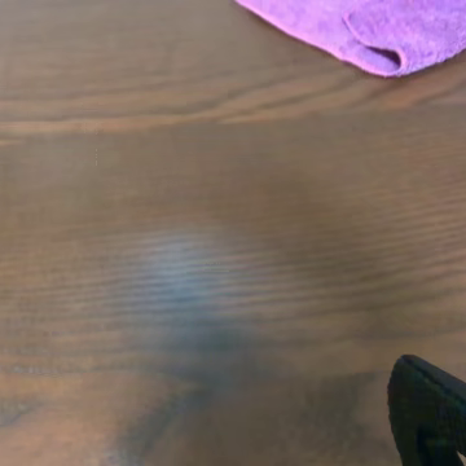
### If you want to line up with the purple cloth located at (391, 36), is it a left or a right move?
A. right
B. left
A

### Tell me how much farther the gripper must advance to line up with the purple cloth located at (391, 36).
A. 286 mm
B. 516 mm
A

